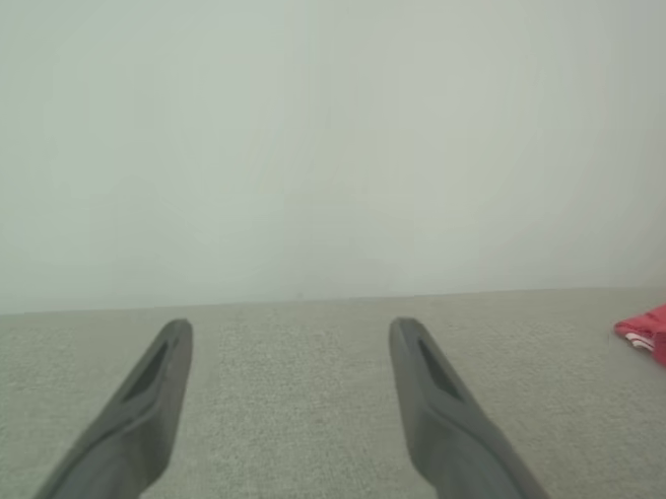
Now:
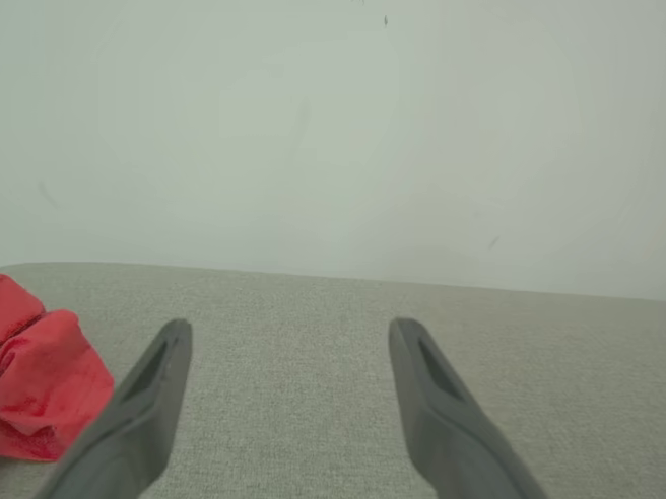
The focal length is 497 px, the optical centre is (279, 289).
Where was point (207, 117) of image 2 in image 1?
[15, 100]
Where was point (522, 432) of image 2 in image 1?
out of view
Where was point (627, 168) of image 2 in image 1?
[538, 136]
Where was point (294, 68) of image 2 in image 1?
[128, 28]
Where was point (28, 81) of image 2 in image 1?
out of view
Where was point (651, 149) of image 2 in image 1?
[561, 113]
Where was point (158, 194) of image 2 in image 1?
out of view
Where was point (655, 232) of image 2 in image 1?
[569, 206]
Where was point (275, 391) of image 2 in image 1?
out of view
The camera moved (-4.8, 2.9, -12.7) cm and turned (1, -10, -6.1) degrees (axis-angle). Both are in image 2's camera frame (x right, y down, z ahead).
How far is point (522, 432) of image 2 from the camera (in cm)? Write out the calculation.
Same point in image 1: out of view, so can't triangulate
Depth by eye ≈ 28.8 cm
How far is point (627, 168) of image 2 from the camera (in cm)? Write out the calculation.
Same point in image 1: (538, 136)
Lens distortion: too large to triangulate
Depth by eye ≈ 60.4 cm
